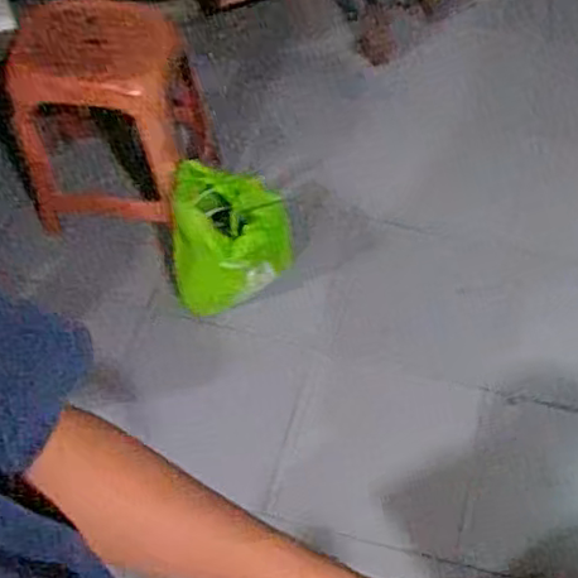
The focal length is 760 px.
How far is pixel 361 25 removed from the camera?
2.319m

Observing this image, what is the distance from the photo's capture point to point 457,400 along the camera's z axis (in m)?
1.806

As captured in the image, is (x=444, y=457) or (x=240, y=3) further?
(x=240, y=3)

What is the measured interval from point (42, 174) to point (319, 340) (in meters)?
0.739

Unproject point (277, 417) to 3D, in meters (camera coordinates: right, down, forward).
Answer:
(-0.029, 0.319, 1.869)

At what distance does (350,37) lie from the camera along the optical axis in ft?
7.689

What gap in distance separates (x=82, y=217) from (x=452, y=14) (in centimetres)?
131.0

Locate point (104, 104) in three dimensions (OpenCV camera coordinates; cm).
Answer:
(-36.5, -36.4, 158.9)

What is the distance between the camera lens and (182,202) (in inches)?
68.00

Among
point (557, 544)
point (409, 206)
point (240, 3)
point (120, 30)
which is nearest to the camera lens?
point (557, 544)

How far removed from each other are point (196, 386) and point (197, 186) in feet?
1.673

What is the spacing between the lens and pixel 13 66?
164.8 centimetres

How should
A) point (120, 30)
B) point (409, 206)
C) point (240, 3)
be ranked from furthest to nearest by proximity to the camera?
point (409, 206)
point (240, 3)
point (120, 30)

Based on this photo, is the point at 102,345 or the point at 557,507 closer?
the point at 557,507

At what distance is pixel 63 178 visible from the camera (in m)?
1.778

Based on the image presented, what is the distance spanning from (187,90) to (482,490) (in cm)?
119.4

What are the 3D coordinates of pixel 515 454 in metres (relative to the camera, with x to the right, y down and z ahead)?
(0.536, 0.393, 1.739)

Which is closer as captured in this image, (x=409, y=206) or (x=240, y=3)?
(x=240, y=3)

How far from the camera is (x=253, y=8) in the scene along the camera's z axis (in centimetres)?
212.4

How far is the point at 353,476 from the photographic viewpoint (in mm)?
1809

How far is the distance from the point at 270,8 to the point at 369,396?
3.575 ft

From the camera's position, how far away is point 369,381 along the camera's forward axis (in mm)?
1855

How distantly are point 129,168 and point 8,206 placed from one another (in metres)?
0.329
